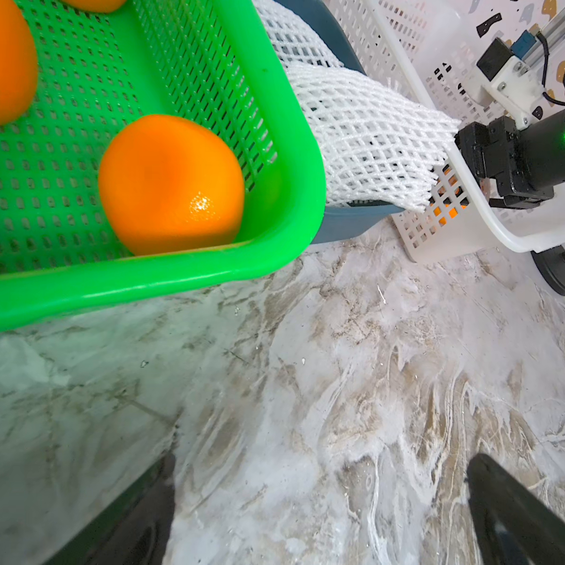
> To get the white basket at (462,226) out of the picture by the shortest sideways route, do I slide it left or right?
Right
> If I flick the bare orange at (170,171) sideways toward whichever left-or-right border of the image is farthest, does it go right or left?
Right
